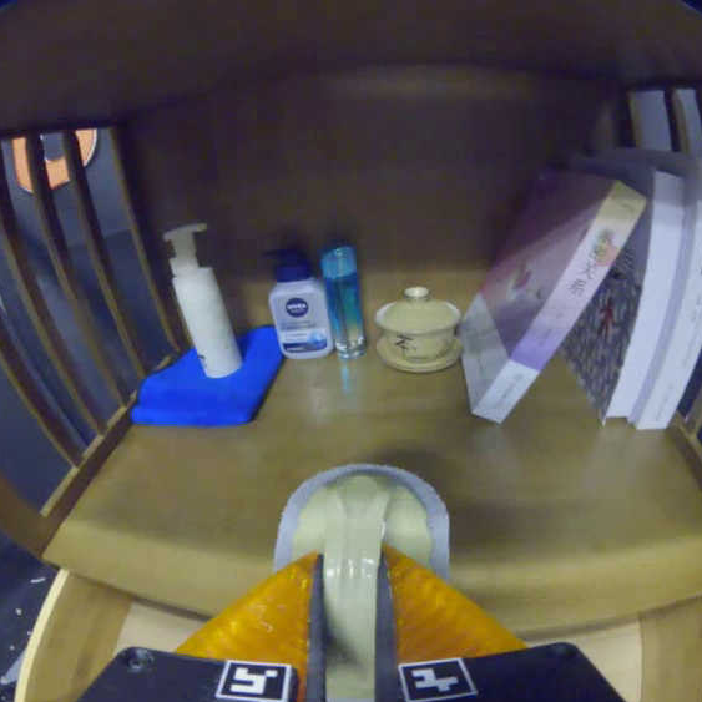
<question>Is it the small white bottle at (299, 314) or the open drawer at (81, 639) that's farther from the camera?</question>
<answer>The small white bottle</answer>
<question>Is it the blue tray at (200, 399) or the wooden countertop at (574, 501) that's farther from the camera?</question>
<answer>The blue tray</answer>
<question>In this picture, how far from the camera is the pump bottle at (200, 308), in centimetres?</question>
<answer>36.8cm</answer>
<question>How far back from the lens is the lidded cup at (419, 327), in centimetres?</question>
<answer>35.9cm</answer>
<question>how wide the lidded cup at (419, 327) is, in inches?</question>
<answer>2.8in</answer>
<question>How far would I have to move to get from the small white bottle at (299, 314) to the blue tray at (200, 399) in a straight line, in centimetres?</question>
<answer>14.1cm</answer>
